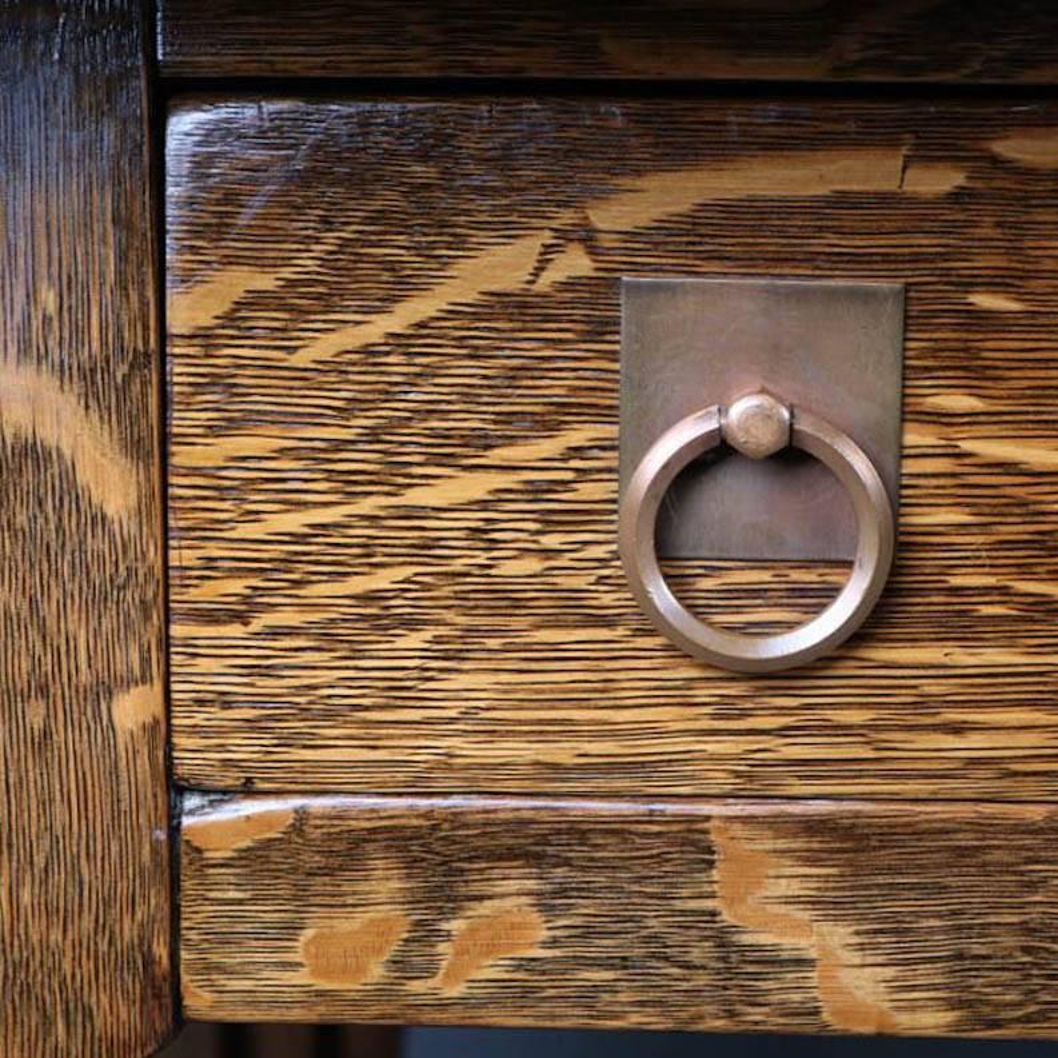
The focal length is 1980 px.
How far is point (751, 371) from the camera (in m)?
0.292
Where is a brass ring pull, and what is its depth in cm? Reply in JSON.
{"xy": [757, 440], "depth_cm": 28.5}
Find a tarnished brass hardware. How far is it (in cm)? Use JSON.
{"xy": [741, 362], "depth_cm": 29.2}
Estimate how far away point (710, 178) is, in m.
0.289
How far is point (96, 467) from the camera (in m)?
0.295
